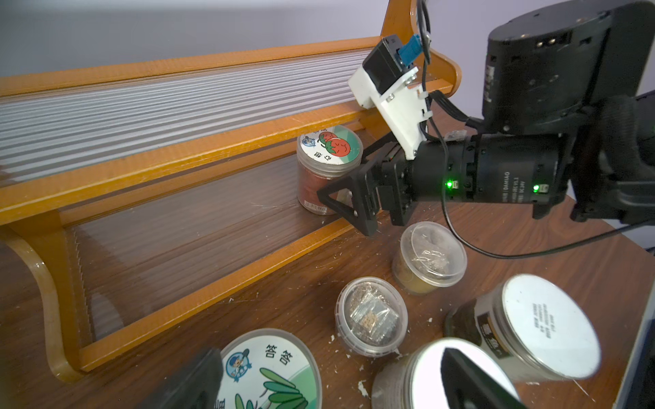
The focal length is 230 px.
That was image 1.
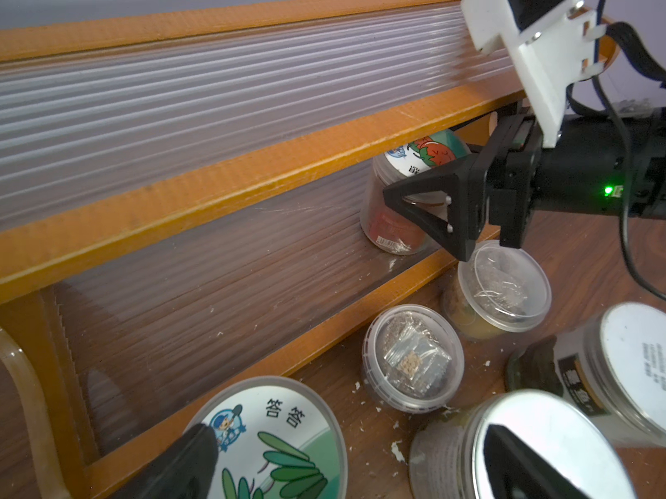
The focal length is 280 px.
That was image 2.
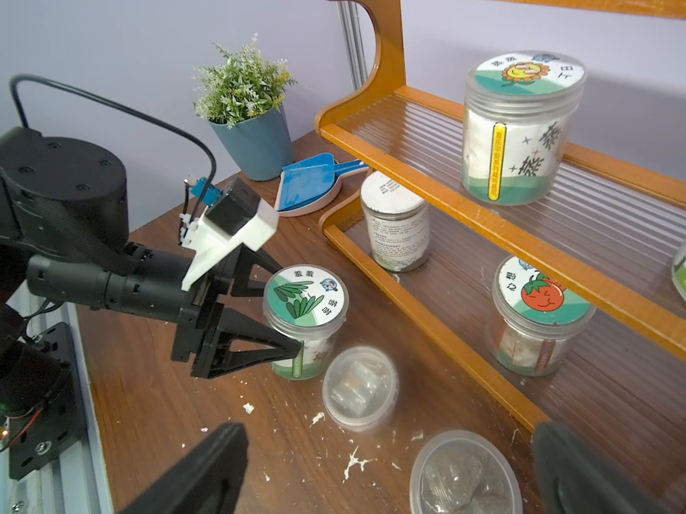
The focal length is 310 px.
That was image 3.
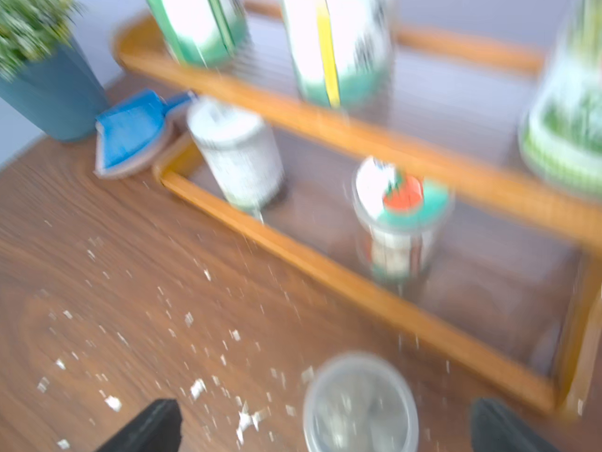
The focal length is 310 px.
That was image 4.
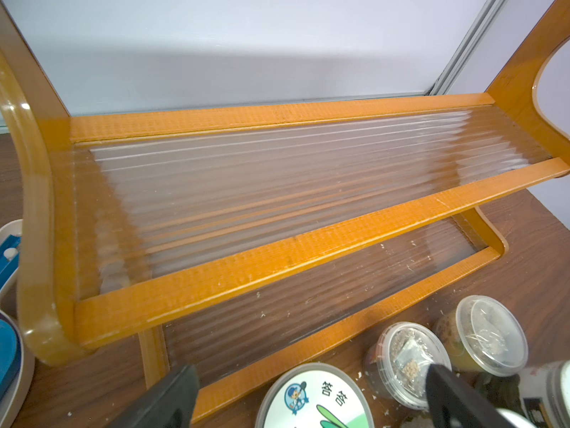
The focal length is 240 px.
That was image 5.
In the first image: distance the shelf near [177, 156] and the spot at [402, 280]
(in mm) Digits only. 267
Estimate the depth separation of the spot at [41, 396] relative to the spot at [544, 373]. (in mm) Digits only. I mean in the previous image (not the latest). 45
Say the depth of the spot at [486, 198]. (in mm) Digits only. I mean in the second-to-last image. 185
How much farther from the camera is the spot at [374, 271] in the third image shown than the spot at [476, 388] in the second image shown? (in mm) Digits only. 181
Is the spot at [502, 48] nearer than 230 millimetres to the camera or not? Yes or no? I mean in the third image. No
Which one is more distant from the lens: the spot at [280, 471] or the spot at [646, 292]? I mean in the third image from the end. spot at [280, 471]
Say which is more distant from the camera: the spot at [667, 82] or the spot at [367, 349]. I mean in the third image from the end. spot at [667, 82]
